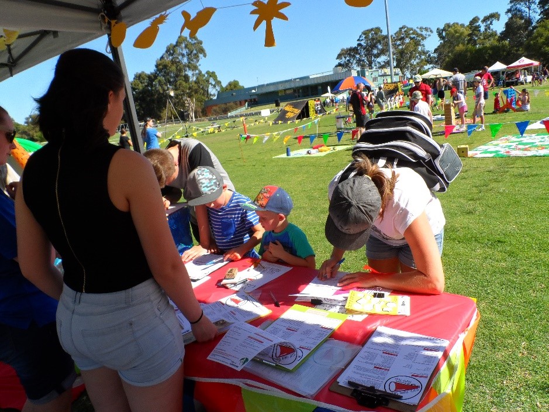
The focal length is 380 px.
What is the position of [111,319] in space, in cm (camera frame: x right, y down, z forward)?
(-50, 35, 117)

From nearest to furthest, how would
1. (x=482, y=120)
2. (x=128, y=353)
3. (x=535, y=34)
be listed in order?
(x=128, y=353), (x=482, y=120), (x=535, y=34)

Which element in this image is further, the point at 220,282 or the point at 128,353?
the point at 220,282

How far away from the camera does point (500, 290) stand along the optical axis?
9.98 feet

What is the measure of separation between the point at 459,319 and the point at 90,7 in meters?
3.35

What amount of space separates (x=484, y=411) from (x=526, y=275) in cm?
162

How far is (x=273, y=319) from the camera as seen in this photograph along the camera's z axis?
5.94ft

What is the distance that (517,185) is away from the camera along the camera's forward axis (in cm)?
551

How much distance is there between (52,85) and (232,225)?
1.74 meters

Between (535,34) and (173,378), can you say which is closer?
(173,378)

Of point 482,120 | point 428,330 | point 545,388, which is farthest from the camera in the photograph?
point 482,120

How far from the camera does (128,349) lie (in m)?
1.19

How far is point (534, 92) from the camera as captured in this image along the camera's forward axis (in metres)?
16.0

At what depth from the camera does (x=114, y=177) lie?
1.09m

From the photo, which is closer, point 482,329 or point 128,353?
point 128,353

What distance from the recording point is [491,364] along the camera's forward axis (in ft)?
7.54

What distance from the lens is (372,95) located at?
18.5m

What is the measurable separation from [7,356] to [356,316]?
1546mm

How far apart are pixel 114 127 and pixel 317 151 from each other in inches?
405

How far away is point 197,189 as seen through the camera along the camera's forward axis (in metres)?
2.63

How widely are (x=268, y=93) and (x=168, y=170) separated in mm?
64150

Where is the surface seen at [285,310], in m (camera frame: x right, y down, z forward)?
(0.05, 0.51, 1.88)

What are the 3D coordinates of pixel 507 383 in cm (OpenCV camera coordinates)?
(131, 99, 213)
